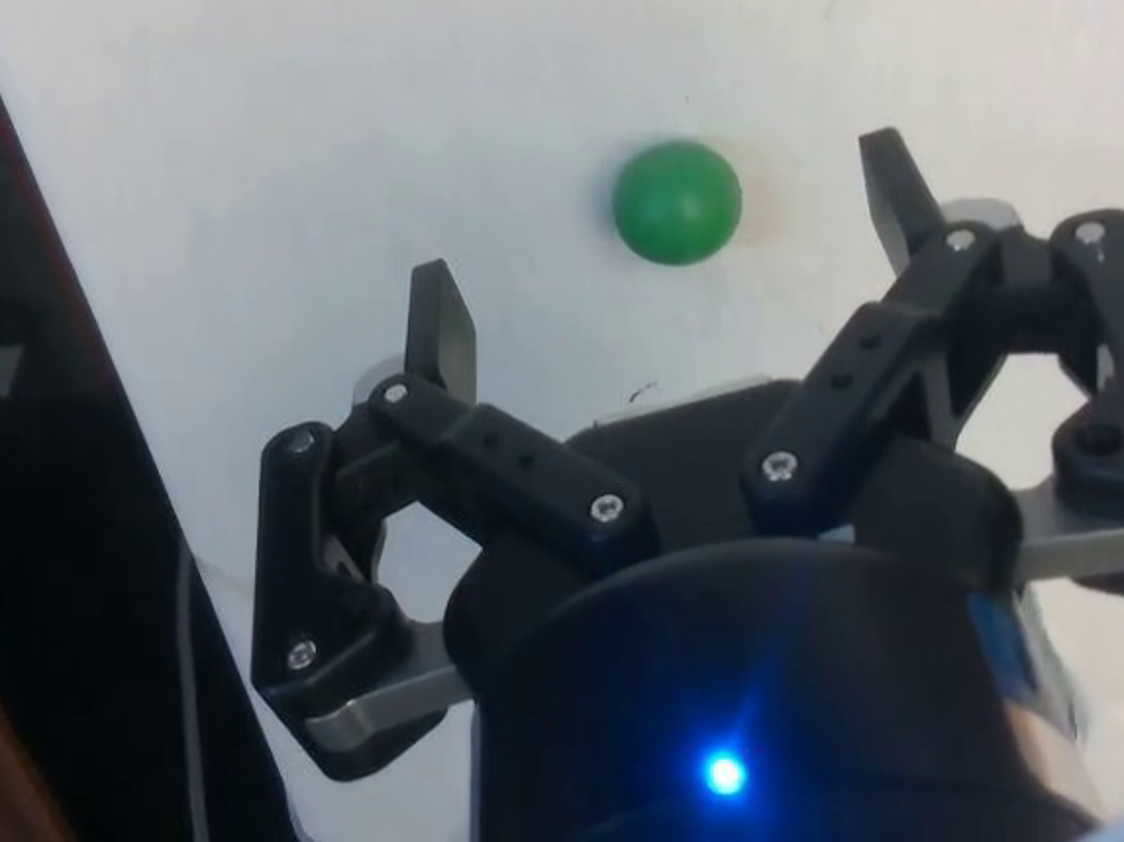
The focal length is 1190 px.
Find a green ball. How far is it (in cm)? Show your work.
Pixel: (677, 193)
Edge pixels: (614, 203), (740, 203)
Size in the image = 740 - 614 = 126 px
Real size: about 4.2 cm
Distance from the camera = focal length * real size / size in the image = 1190 * 4.2 / 126 = 39.7 cm
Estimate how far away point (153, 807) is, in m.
1.107
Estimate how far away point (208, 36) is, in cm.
42.7
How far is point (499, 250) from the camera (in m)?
0.461
